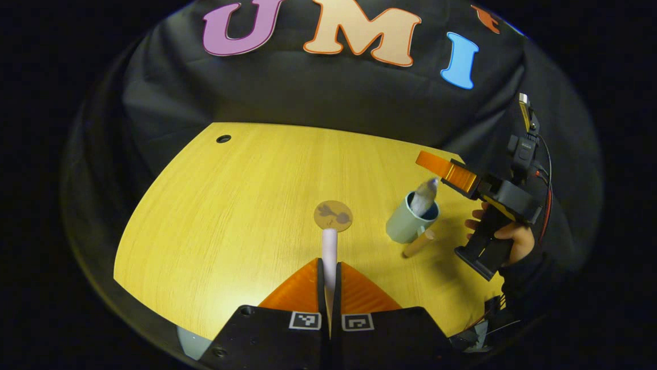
**Question:** Assess if the spot at pixel column 192, row 211 is at a larger distance from the camera than the spot at pixel column 234, row 152. Reply YES or NO.
**Answer:** NO

**Question:** How much distance separates the camera from the spot at pixel column 399, row 88? Roughly is fine.
**Answer:** 0.52 meters

**Question:** How far from the camera would you say the spot at pixel column 370, row 286 is? Roughly is fine.
**Answer:** 0.10 meters

**Question:** How far away from the viewer does the spot at pixel column 471, row 120 sit? Roughly is fine.
**Answer:** 0.58 meters

**Question:** I need the actual distance from the spot at pixel column 471, row 120 to the spot at pixel column 370, row 286, not the on-screen one. Roughly is fine.
**Answer:** 0.87 meters

**Question:** Could you work out the distance between the spot at pixel column 234, row 152 and the spot at pixel column 399, row 88? Roughly is fine.
**Answer:** 0.59 meters

**Question:** Range to the spot at pixel column 317, row 253? Roughly is fine.
**Answer:** 0.30 meters

**Question:** Estimate the distance from the camera to the spot at pixel column 287, row 269. Roughly is fine.
**Answer:** 0.27 meters

